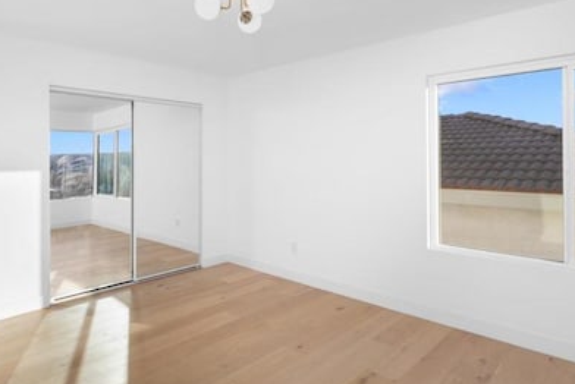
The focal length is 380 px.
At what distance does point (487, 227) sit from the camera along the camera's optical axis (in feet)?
11.3

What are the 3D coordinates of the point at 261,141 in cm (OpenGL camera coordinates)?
(-35, 64, -476)

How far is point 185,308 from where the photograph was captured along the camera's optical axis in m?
3.56

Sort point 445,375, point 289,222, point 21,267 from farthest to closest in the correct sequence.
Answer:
point 289,222
point 21,267
point 445,375

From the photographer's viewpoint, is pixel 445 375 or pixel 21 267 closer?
pixel 445 375

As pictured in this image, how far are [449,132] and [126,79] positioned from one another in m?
3.23

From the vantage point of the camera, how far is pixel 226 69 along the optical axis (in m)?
4.65

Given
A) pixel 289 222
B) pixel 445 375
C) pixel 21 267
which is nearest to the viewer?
pixel 445 375

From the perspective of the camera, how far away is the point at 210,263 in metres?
4.97

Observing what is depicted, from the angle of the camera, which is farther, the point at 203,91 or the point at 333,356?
the point at 203,91

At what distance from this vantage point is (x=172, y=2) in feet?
8.52

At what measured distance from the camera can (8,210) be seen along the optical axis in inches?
123

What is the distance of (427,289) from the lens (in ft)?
11.7

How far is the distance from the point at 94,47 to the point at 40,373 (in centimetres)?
287

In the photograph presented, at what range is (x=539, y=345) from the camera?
3097mm

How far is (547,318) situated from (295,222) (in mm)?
2351

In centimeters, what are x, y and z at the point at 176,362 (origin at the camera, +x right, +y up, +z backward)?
(-78, -117, -262)

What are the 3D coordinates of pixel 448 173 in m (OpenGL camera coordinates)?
(1.38, 0.17, -3.60)

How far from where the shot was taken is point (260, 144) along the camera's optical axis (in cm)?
478

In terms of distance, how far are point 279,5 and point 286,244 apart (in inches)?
106

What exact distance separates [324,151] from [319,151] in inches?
3.1

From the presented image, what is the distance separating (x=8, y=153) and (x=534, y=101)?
4.36 metres

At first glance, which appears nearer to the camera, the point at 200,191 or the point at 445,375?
the point at 445,375
